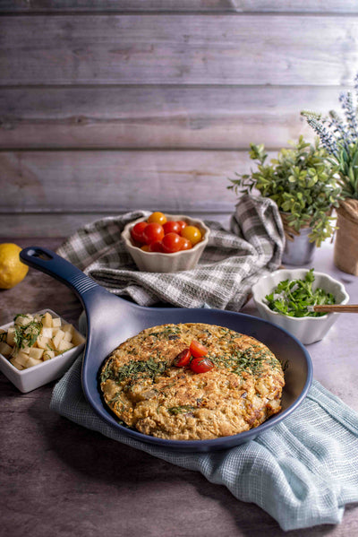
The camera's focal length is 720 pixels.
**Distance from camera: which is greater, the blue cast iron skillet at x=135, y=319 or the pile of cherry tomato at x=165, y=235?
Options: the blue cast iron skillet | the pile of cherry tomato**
the pile of cherry tomato

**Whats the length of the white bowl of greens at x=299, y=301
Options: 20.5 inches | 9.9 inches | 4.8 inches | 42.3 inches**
4.8 inches

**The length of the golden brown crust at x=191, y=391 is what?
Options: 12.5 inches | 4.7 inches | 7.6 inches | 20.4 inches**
7.6 inches

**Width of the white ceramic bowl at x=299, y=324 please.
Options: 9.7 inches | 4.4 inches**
4.4 inches

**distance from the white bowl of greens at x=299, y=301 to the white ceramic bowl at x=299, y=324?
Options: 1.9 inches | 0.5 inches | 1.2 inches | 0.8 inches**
1.9 inches

